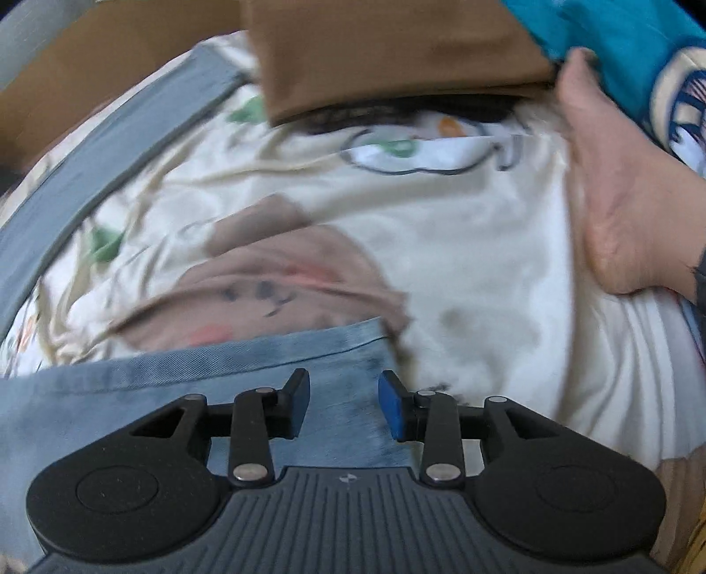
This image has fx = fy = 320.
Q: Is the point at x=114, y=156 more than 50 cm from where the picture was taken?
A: no
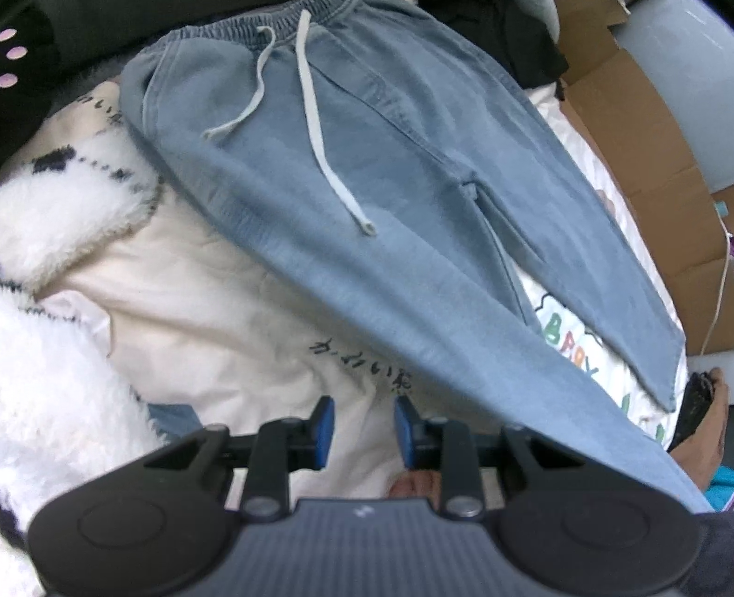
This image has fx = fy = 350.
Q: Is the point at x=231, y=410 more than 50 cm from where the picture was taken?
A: no
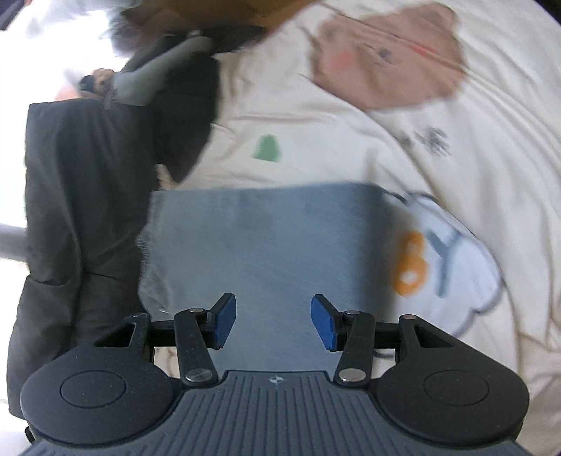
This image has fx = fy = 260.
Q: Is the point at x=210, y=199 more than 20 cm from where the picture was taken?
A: yes
